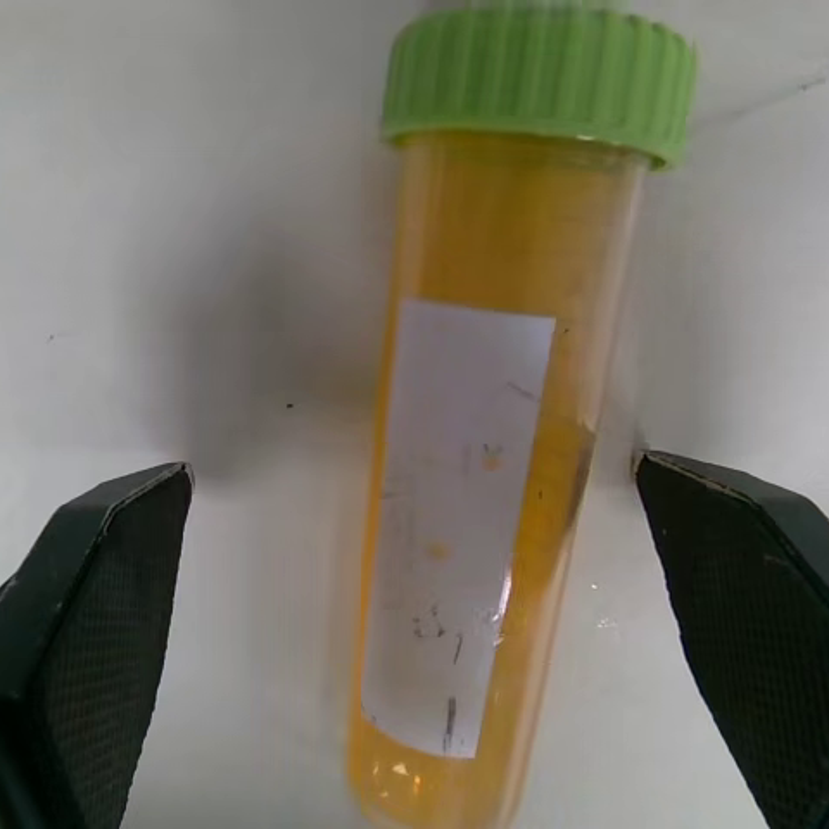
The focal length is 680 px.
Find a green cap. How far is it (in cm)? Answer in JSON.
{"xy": [558, 73], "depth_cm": 6.8}
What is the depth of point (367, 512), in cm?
10.1
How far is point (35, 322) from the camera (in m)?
0.105
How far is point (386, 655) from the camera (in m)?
0.095
